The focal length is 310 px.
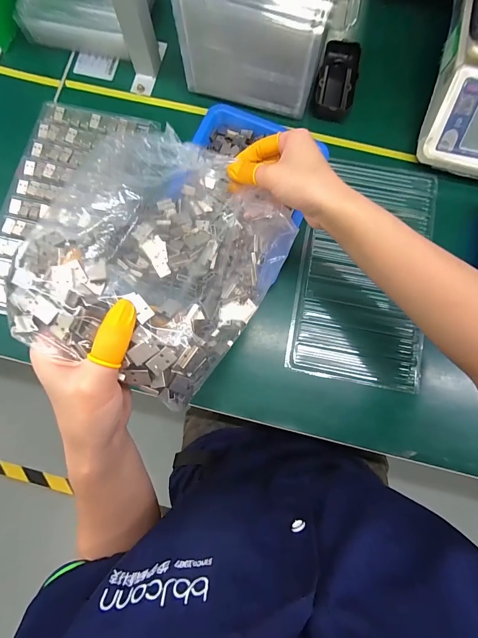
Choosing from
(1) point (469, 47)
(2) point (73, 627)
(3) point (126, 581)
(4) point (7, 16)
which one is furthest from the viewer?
(4) point (7, 16)

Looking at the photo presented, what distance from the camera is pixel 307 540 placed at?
210 mm

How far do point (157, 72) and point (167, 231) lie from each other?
0.30m

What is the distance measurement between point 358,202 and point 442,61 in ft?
1.04

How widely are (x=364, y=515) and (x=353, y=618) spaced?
8.1 centimetres

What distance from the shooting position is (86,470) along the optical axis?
0.22m

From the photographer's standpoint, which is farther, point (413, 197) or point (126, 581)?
point (413, 197)

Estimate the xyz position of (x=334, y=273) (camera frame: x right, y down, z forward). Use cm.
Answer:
(15.1, -7.1, 49.1)

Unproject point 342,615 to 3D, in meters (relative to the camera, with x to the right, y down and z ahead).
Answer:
(0.054, 0.155, 0.163)

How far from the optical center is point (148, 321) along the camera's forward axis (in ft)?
0.70

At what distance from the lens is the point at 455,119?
1.258 feet

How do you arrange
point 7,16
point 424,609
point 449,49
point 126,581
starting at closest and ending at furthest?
1. point 424,609
2. point 126,581
3. point 449,49
4. point 7,16

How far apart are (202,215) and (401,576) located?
1.122 ft

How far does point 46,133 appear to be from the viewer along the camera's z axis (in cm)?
41.6

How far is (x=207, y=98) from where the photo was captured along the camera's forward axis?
45.3 centimetres

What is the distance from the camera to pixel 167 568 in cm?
21.5

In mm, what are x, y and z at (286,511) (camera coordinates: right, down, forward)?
(37, 149, 240)

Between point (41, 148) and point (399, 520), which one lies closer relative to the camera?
point (399, 520)

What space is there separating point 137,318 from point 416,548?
23.5cm

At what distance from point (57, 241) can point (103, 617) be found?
257 millimetres

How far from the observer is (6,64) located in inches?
18.17

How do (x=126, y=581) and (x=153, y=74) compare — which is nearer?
(x=126, y=581)

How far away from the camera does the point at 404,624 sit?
6.23 inches
